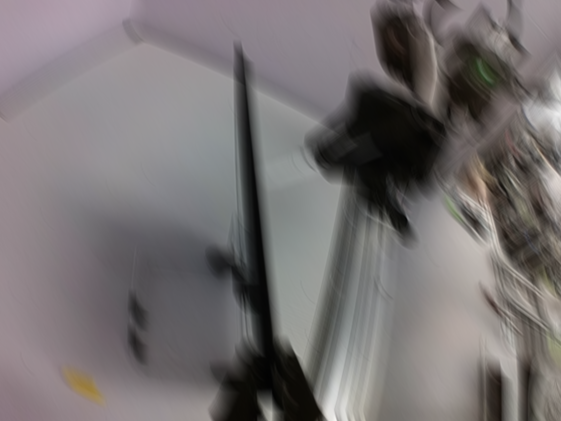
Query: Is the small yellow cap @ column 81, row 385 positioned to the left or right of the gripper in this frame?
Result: left
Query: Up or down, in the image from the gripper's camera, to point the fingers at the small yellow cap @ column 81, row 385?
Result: down
